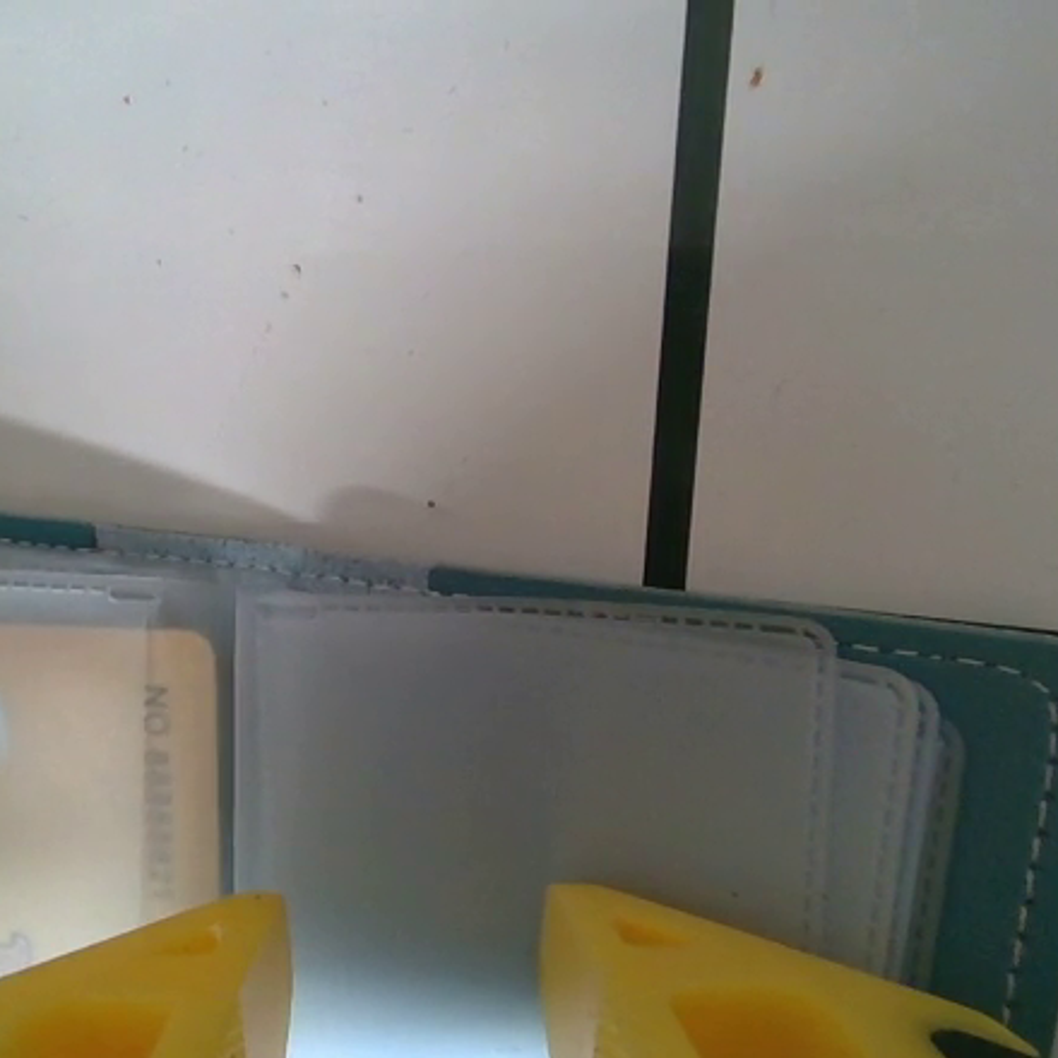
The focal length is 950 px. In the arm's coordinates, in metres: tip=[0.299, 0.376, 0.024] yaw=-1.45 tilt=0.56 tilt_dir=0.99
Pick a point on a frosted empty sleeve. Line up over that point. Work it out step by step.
Frosted empty sleeve: at (527, 770)
Where the gripper would land: (427, 926)
Offset right in the picture ~ 0.010 m
Offset up in the picture ~ 0.017 m
Picture right, in the arm's axes = (cos(yaw), sin(yaw)) = (cos(-1.45), sin(-1.45)) = (0.121, -0.993)
Picture up, in the arm's axes = (-sin(yaw), cos(yaw)) = (0.993, 0.121)
Move = offset right * picture right + offset up * picture up = 0.010 * (0.121, -0.993) + 0.017 * (0.993, 0.121) = (0.018, -0.008) m
New position = tip + move = (0.299, 0.376) + (0.018, -0.008) = (0.317, 0.368) m
Distance to move = sqrt(0.018**2 + (-0.008)**2) = 0.01970 m
Lined up already (within 0.02 m)? 0.01970 < 0.02, so yes
